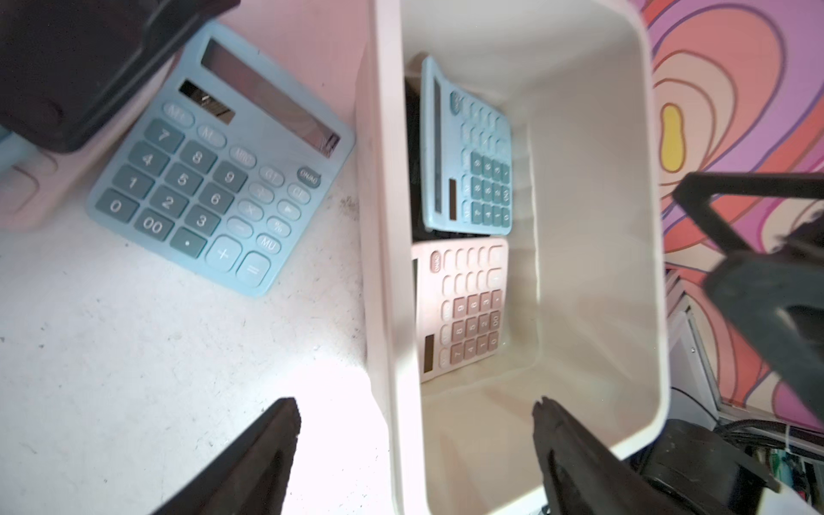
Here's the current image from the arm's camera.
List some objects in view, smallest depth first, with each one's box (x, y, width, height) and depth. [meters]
1. blue calculator: [87, 21, 267, 275]; 0.200 m
2. blue calculator: [420, 57, 92, 178]; 0.263 m
3. pink calculator: [412, 237, 97, 145]; 0.267 m
4. white plastic bin: [356, 0, 313, 515]; 0.275 m

